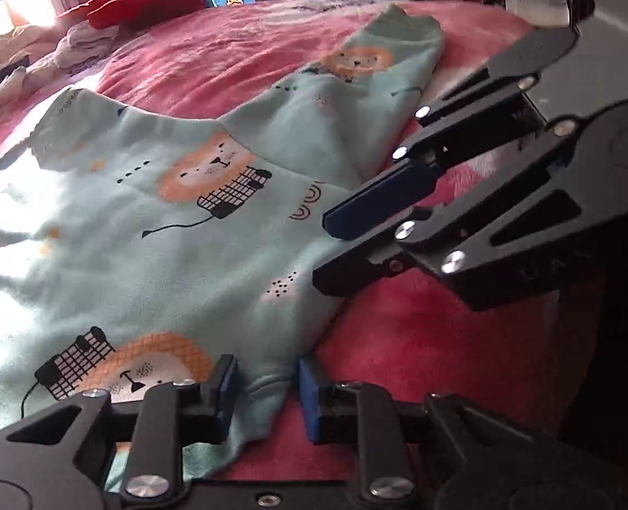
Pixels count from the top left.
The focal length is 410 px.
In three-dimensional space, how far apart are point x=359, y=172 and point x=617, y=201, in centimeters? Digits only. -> 15.7
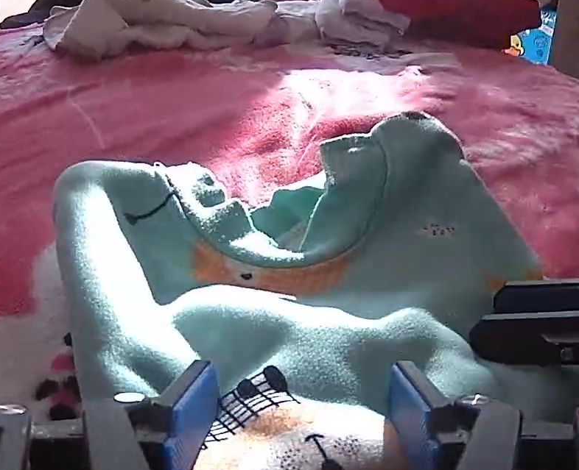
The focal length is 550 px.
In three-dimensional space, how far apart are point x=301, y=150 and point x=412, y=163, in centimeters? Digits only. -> 16.1
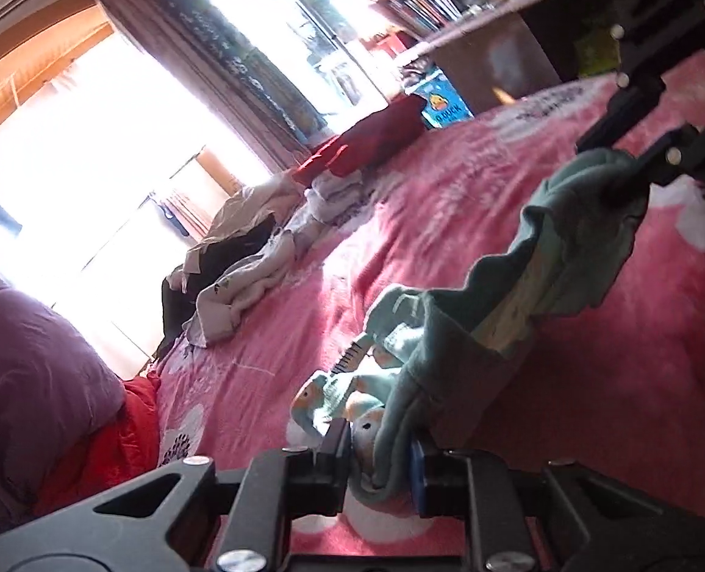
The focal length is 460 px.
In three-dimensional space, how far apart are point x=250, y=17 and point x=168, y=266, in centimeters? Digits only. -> 215.4
